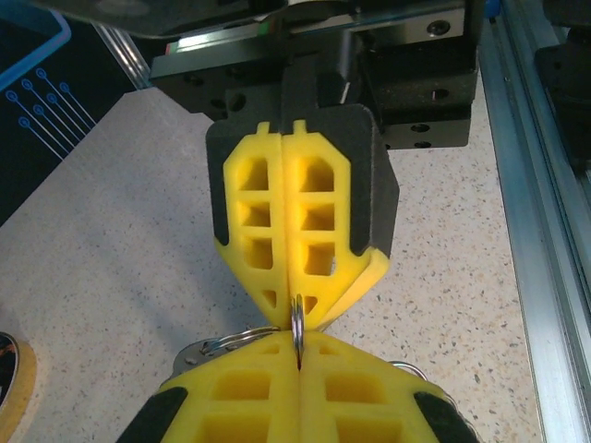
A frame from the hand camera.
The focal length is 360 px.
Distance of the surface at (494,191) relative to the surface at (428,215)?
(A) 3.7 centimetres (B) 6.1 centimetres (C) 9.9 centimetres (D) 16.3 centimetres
(B) 6.1 centimetres
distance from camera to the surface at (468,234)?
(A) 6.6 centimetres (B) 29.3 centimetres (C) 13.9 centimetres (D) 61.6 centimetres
(B) 29.3 centimetres
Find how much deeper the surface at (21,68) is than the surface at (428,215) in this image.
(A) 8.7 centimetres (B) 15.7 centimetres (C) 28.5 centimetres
(C) 28.5 centimetres
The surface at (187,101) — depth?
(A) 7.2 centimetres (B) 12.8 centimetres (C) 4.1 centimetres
(B) 12.8 centimetres
